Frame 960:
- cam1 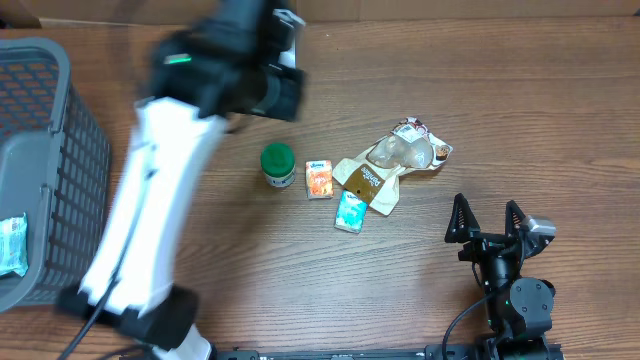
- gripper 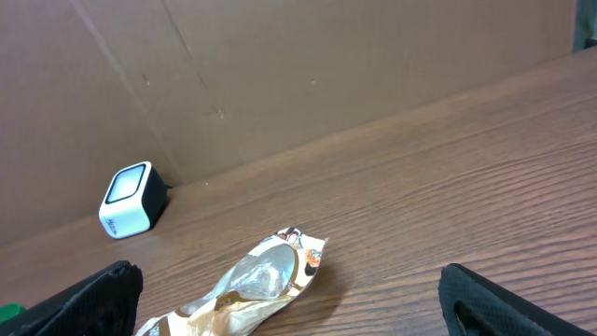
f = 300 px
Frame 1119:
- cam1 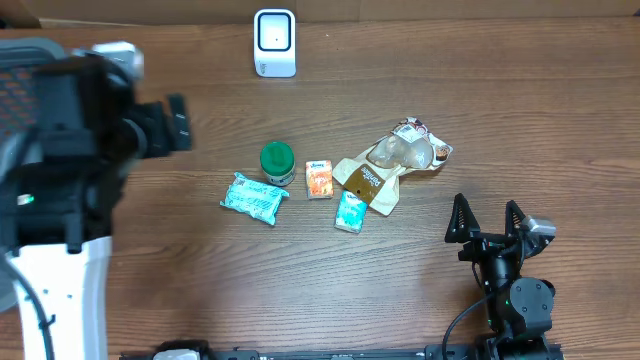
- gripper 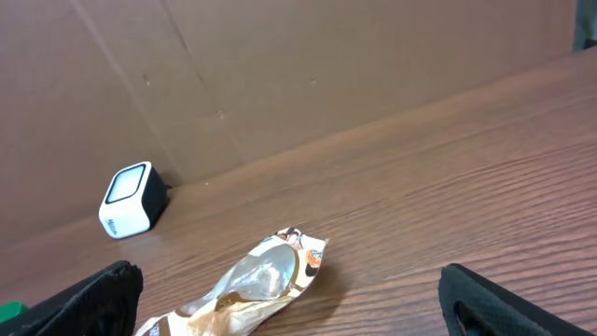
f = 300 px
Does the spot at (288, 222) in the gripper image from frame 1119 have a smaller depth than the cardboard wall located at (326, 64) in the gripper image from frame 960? yes
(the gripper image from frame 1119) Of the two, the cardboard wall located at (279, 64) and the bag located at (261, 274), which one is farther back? the cardboard wall
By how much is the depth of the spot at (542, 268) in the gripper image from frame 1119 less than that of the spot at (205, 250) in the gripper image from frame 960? 0.187m
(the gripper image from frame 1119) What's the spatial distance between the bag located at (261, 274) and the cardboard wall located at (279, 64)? 0.401m
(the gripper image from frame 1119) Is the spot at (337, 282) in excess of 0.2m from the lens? yes
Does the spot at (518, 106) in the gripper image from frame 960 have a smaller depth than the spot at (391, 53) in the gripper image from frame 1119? yes
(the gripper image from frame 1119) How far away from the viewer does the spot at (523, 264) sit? 0.250m
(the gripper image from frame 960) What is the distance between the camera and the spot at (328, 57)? 0.550m
